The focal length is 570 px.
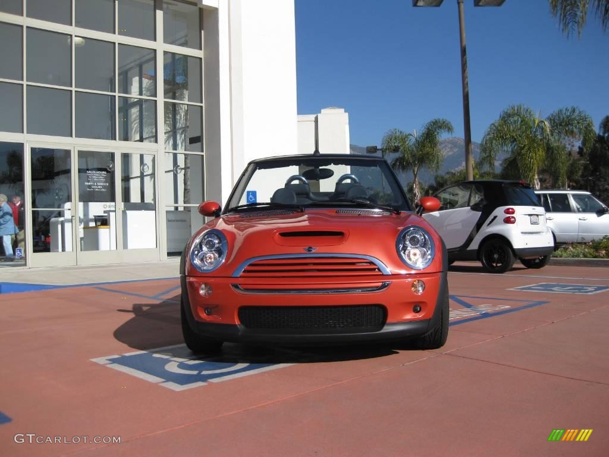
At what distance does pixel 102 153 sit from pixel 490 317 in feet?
32.5

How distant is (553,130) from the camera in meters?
26.9

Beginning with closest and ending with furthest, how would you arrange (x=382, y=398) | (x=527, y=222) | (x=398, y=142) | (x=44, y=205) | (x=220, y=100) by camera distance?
(x=382, y=398) < (x=527, y=222) < (x=44, y=205) < (x=220, y=100) < (x=398, y=142)

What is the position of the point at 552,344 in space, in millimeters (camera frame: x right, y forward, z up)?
(1853, 4301, -865)

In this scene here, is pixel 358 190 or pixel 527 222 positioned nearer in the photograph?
pixel 358 190

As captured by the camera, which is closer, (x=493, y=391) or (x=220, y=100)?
(x=493, y=391)

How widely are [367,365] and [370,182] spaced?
181cm

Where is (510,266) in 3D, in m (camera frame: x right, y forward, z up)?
(3.56, 9.92, -0.66)

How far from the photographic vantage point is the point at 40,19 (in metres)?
12.0

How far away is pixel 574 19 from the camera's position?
49.9 feet

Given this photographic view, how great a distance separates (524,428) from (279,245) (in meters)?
1.74

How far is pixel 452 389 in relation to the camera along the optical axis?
3.24 metres

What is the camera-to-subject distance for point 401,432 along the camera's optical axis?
8.65 feet

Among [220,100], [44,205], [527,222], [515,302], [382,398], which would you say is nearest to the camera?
[382,398]

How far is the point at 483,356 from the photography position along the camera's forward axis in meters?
3.97

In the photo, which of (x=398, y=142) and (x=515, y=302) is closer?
(x=515, y=302)

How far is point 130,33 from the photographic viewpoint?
527 inches

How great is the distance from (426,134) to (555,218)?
19998mm

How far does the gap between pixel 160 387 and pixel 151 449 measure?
953mm

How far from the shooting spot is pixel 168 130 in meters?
14.1

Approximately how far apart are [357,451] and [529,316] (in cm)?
362

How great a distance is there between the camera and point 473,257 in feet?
33.9

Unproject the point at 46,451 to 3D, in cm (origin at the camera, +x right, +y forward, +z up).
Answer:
(-113, 251, -98)
